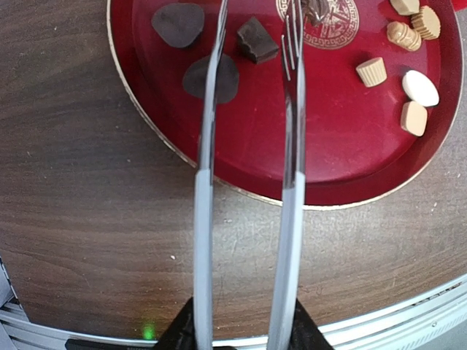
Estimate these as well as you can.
Query: To group a napkin with the round red plate at (362, 157), which side of the photo, right or left, should it be placed on?
Result: right
Query: Suppose another picture is butted against this photo's left edge. Is the round red plate at (362, 157) nearer that shared border than the opposite edge?
Result: no
